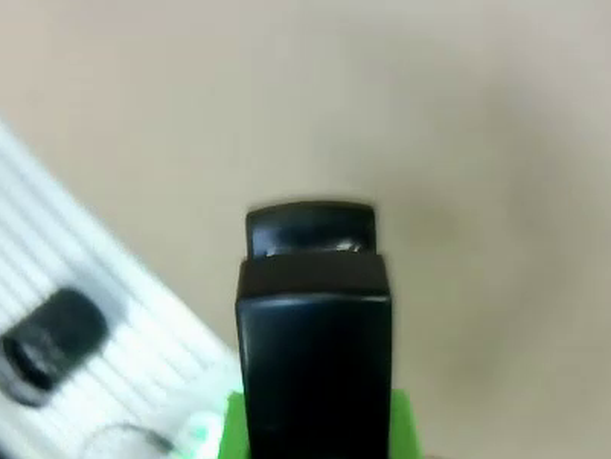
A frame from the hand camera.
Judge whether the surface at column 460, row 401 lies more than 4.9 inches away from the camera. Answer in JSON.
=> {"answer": true}
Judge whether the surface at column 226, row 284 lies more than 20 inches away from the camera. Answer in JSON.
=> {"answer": false}
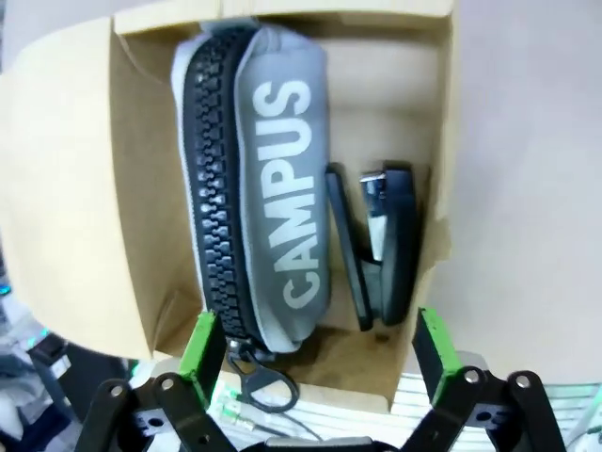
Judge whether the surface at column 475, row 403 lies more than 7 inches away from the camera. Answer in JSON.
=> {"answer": false}
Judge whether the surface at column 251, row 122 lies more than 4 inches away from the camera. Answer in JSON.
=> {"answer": true}
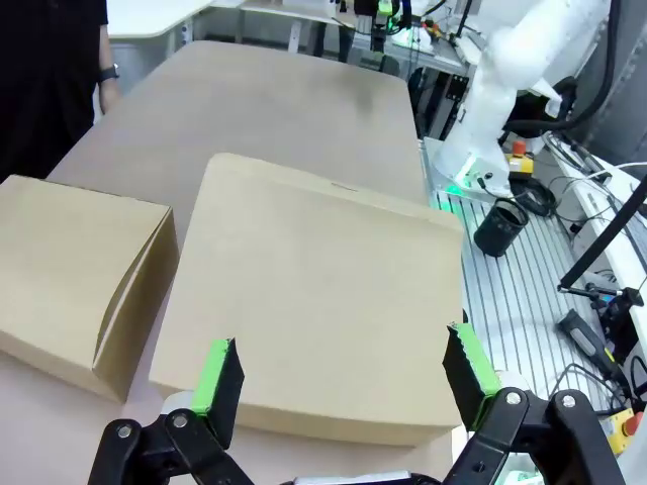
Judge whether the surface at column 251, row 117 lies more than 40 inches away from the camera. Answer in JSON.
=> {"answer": false}
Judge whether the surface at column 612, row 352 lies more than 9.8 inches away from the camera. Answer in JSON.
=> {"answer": true}
